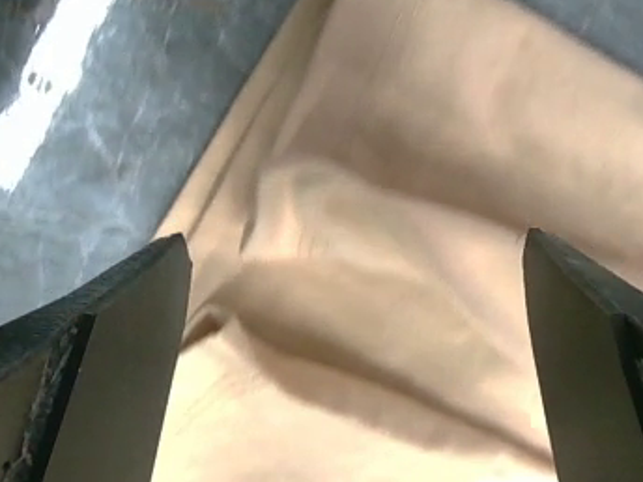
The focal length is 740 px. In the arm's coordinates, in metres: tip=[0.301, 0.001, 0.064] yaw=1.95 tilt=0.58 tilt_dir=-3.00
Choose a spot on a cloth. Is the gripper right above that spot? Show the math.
Cloth: at (357, 456)
Where the gripper would land: (343, 223)
Error right in the picture ≈ 0.008 m
Error up in the picture ≈ -0.096 m
Picture right, in the arm's axes = (cos(yaw), sin(yaw)) = (cos(1.95), sin(1.95)) = (-0.370, 0.929)
Picture up, in the arm's axes = (-sin(yaw), cos(yaw)) = (-0.929, -0.370)
Move = error right * picture right + error up * picture up = 0.008 * (-0.370, 0.929) + (-0.096) * (-0.929, -0.370) = (0.086, 0.043) m
Target = tip + move = (0.301, 0.001) + (0.086, 0.043) = (0.387, 0.044) m
Distance to move = sqrt(0.086^2 + 0.043^2) = 0.096 m
Lined up (within 0.02 m)? 0.096 >= 0.02, so no
